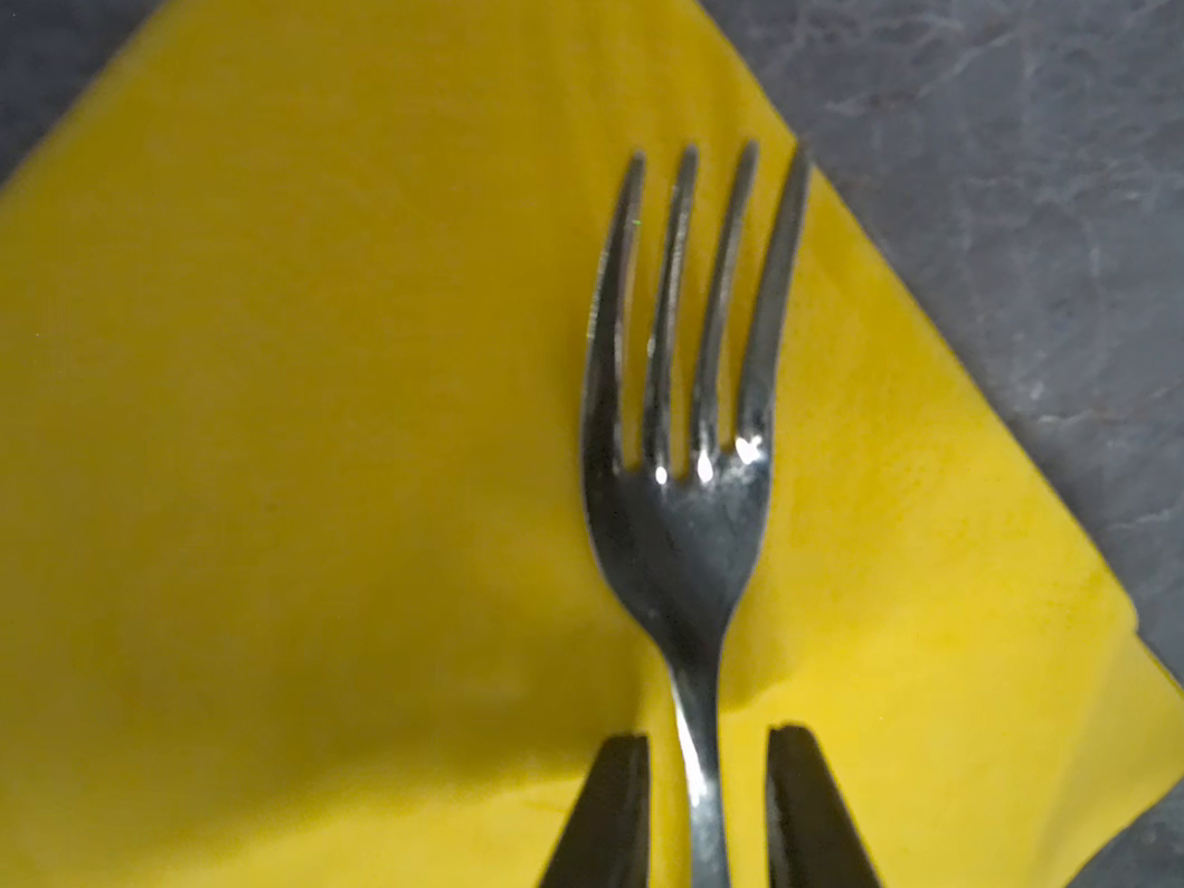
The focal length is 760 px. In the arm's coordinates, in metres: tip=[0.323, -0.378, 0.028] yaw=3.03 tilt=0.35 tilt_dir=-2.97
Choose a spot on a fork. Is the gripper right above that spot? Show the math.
Fork: pixel (675, 516)
Where the gripper would land: (668, 742)
Gap right in the image ~ 0.000 m
Gap up in the image ~ 0.032 m
Image right, in the arm's axes = (cos(yaw), sin(yaw)) = (cos(3.03), sin(3.03)) = (-0.994, 0.111)
Image up, in the arm's axes = (-sin(yaw), cos(yaw)) = (-0.111, -0.994)
Move = gap right * image right + gap up * image up = 0.000 * (-0.994, 0.111) + 0.032 * (-0.111, -0.994) = (-0.004, -0.032) m
Goal = tip + move = (0.323, -0.378) + (-0.004, -0.032) = (0.319, -0.410) m
Distance to move = sqrt((-0.004)**2 + (-0.032)**2) = 0.032 m
Lined up (within 0.02 m)? 0.032 >= 0.02, so no
